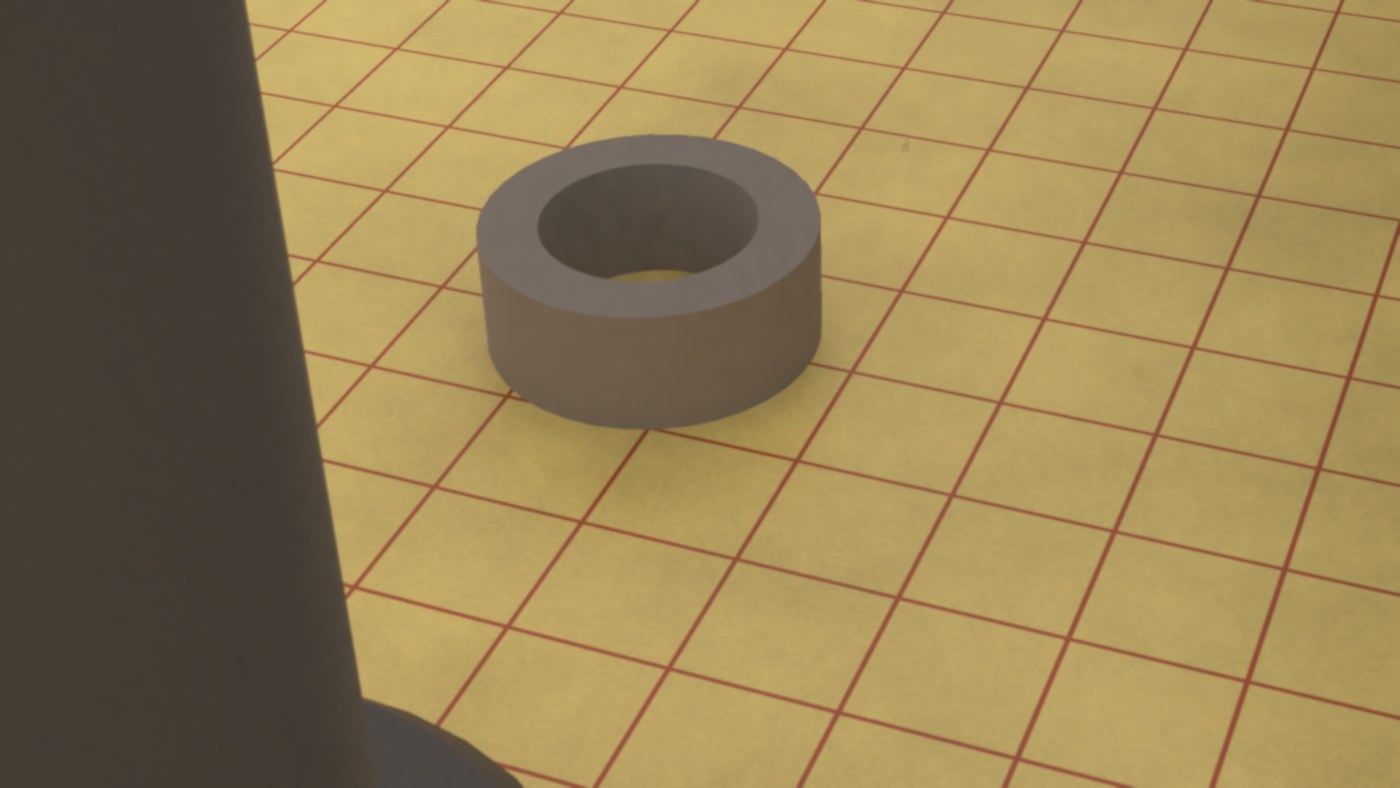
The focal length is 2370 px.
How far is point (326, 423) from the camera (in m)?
0.336
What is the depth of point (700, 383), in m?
0.328
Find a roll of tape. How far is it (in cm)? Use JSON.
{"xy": [652, 328], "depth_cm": 32.1}
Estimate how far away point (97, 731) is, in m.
0.163
